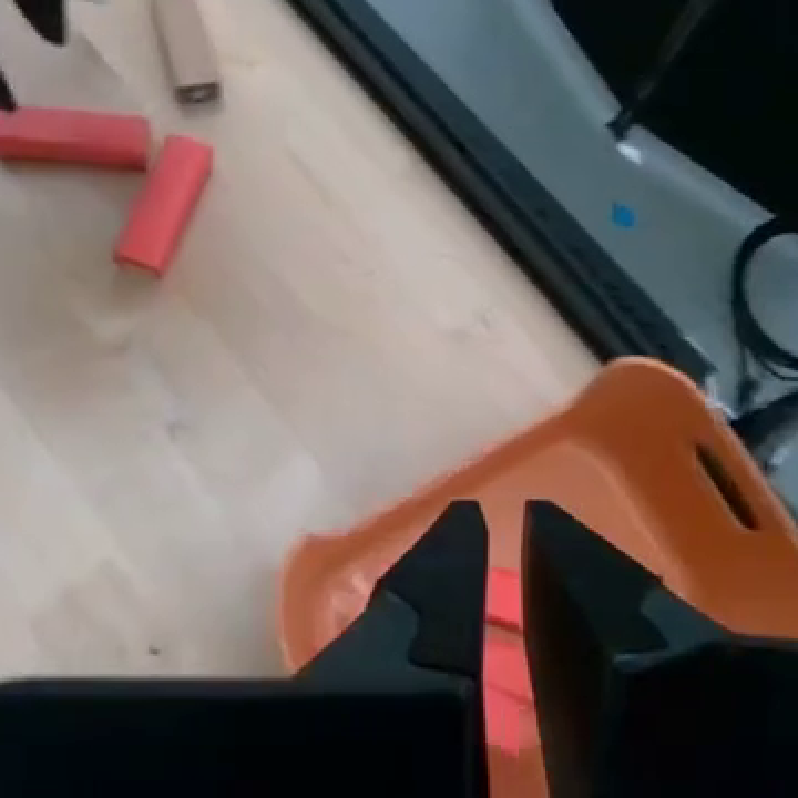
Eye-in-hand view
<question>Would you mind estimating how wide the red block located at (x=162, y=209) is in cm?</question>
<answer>2.6</answer>
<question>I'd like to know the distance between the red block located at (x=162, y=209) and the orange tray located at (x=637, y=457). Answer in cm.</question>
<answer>26.8</answer>
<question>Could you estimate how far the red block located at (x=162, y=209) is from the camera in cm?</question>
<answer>36.1</answer>
